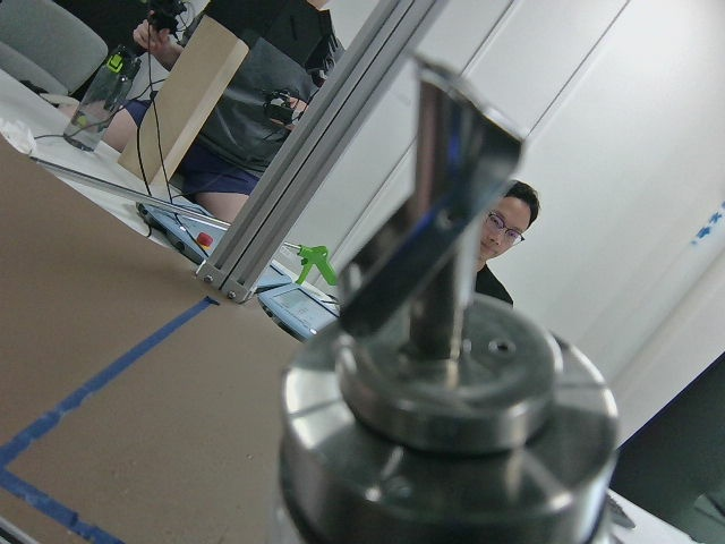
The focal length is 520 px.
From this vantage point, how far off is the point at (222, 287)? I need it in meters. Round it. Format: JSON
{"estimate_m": 0.62}
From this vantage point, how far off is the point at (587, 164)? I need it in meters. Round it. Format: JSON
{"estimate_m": 2.47}
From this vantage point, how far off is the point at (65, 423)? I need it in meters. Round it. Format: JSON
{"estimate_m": 0.31}
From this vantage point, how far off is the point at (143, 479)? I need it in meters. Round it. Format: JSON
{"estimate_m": 0.31}
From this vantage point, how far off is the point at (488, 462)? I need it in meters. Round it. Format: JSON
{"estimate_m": 0.13}
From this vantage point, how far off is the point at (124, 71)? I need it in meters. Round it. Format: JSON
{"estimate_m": 1.12}
